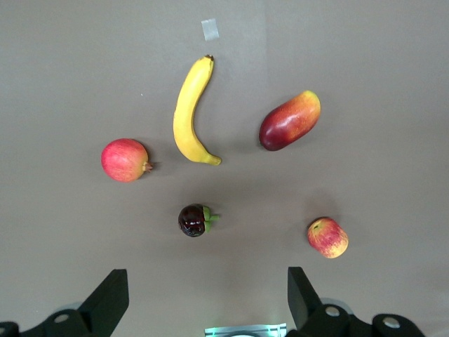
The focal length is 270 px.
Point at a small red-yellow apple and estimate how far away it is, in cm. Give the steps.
Position in the image: (328, 237)
Opposite edges: (312, 222), (342, 253)
Size in the image = sqrt((342 - 312)^2 + (253 - 222)^2) = 43 px
Real size ≈ 7.7 cm
Depth = focal length * real size / size in the image = 270 * 7.7 / 43 = 48.3 cm
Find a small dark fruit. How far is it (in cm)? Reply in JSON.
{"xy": [192, 220], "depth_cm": 50.4}
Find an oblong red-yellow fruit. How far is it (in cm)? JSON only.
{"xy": [289, 121], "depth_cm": 44.3}
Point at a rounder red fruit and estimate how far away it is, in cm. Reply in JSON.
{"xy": [125, 159], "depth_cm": 45.2}
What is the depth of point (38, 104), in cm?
49.1
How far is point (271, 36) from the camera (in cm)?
45.4
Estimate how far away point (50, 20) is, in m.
0.449
